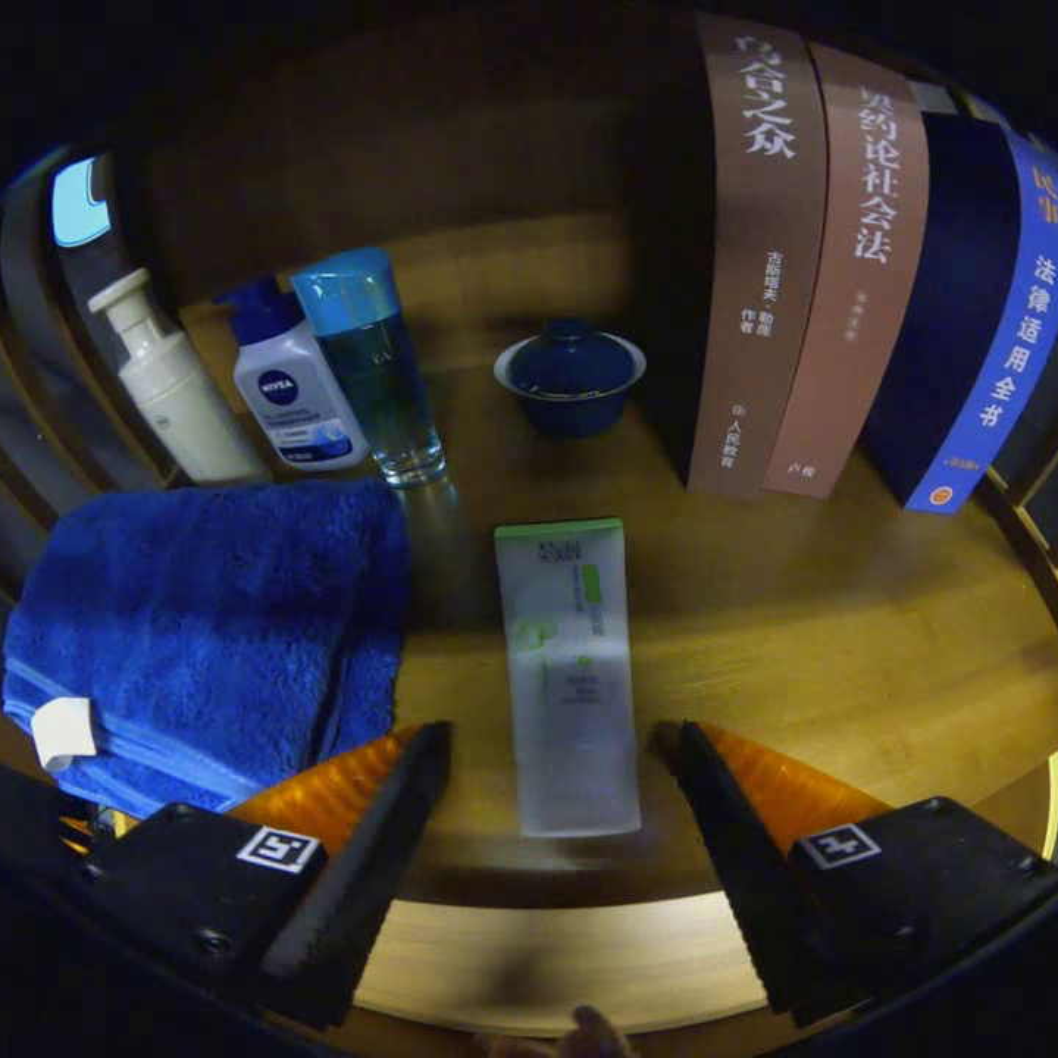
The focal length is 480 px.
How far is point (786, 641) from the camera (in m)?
0.17
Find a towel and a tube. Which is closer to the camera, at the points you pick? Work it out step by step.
Towel: pixel (215, 647), depth ≈ 11.8 cm
Tube: pixel (567, 676), depth ≈ 16.6 cm
Comparison: 11.8 < 16.6
Closer: towel
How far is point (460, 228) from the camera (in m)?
0.22
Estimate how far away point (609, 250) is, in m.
0.24
